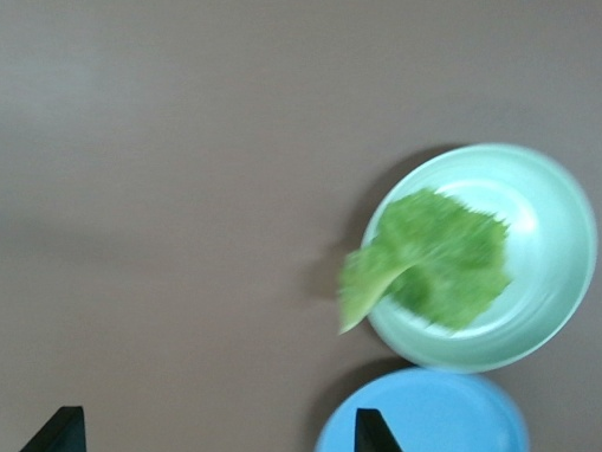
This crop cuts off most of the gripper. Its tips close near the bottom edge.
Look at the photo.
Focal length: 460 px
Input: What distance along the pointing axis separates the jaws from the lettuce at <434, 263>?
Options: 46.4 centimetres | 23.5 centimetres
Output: 23.5 centimetres
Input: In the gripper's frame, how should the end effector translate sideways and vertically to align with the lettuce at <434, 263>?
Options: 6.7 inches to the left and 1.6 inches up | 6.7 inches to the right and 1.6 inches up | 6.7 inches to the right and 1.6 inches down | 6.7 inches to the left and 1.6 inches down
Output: 6.7 inches to the right and 1.6 inches up
